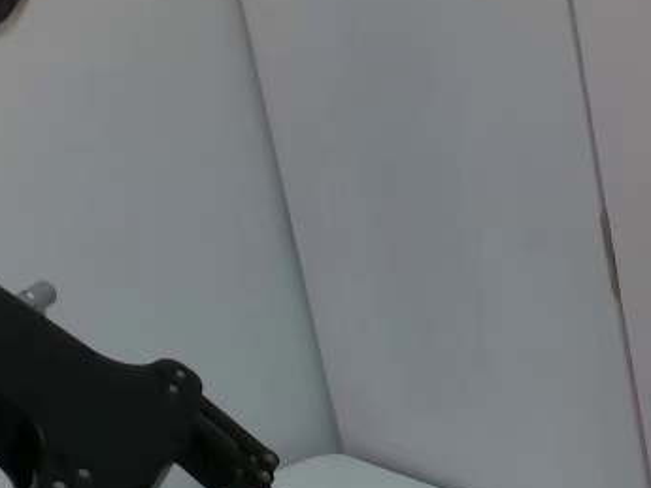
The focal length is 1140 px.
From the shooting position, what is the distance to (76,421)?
331 millimetres

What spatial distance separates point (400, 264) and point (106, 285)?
23.9 centimetres

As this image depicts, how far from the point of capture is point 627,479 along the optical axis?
65.3 centimetres

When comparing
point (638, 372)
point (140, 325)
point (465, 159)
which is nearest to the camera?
point (638, 372)

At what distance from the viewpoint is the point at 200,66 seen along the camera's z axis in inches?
36.24

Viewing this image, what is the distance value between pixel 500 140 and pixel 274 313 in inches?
13.52

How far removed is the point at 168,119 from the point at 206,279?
0.432ft

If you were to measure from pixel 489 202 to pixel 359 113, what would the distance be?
14.9 centimetres

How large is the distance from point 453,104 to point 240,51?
0.918 ft

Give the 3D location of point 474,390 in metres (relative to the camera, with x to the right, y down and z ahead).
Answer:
(0.102, 0.100, 0.773)

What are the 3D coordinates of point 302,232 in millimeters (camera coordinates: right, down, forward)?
(-19, -9, 941)

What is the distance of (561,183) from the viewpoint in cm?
63.8

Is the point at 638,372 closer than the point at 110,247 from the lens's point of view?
Yes

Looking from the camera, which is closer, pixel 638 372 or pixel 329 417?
pixel 638 372

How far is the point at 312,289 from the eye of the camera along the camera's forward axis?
3.126 ft

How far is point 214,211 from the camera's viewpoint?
3.058 ft

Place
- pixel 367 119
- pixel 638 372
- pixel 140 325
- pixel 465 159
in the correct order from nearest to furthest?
pixel 638 372, pixel 465 159, pixel 367 119, pixel 140 325

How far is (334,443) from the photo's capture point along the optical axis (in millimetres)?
996

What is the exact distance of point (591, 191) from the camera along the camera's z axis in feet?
2.028

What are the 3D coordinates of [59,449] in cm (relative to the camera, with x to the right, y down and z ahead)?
(-7.6, 5.9, 32.4)

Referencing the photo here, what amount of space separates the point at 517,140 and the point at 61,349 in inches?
14.97

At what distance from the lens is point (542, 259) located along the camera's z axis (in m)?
0.671
